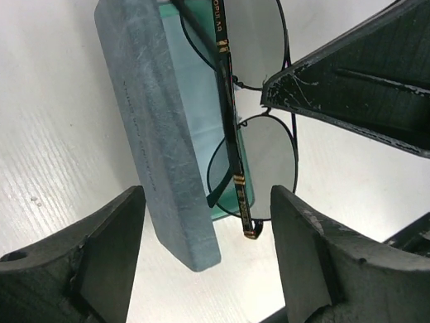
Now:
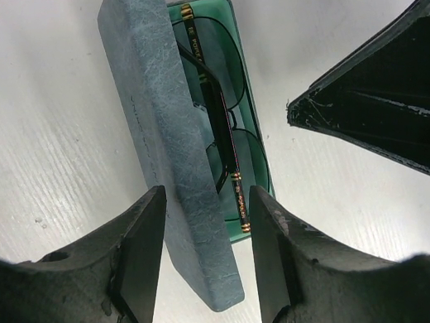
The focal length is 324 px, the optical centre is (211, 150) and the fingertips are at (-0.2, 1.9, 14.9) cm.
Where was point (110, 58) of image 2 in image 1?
[105, 48]
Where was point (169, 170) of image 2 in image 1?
[156, 143]
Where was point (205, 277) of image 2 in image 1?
[186, 239]
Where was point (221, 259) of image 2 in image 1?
[200, 223]
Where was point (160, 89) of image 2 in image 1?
[150, 72]
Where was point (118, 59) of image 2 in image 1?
[113, 47]
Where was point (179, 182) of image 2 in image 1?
[165, 153]
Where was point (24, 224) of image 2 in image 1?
[20, 202]
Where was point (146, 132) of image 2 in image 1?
[137, 112]
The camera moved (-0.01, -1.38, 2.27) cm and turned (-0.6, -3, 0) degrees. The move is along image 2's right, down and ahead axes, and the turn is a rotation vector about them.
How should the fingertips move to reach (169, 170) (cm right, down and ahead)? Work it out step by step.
In image 1: (156, 143)
Lens distortion: small
With the camera's turn undone = (156, 143) rotated by (0.6, 3, 0) degrees = (173, 140)
Shift in y = 140 - 170 = -30 px
Pixels from centre = 140 - 150 = -10 px
Depth = (focal length * move down - pixels from centre * move ahead) / shift = (324 * (-1.38) - (-10) * 2.27) / (-30) = (-447.12 - (-22.7)) / (-30) = -424.42 / (-30) = 14.1 cm
Right of the camera = (x - centre x) * depth / focal length = (169 - 211) * 14.1 / 324 = -1.8 cm
Down from the camera = (y - centre y) * depth / focal length = (170 - 150) * 14.1 / 324 = 0.9 cm
Offset = (right, down, depth) - fingertips = (-1.8, 0.9, 14.1) - (-0.2, 1.9, 14.9) = (-1.6, -1.0, -0.8) cm
Between the fingers? maybe
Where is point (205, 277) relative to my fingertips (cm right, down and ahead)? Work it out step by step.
In image 1: (186, 239)
Lens distortion: small
With the camera's turn undone = (186, 239) rotated by (0.6, 3, 0) degrees = (203, 235)
Shift in y = 235 - 277 = -42 px
Pixels from centre = 235 - 150 = 85 px
Depth = (focal length * move down - pixels from centre * move ahead) / shift = (324 * (-1.38) - 85 * 2.27) / (-42) = (-447.12 - 192.95) / (-42) = -640.07 / (-42) = 15.2 cm
Right of the camera = (x - centre x) * depth / focal length = (205 - 211) * 15.2 / 324 = -0.3 cm
Down from the camera = (y - centre y) * depth / focal length = (277 - 150) * 15.2 / 324 = 6.0 cm
Offset = (right, down, depth) - fingertips = (-0.3, 6.0, 15.2) - (-0.2, 1.9, 14.9) = (-0.1, 4.1, 0.3) cm
Between the fingers? no
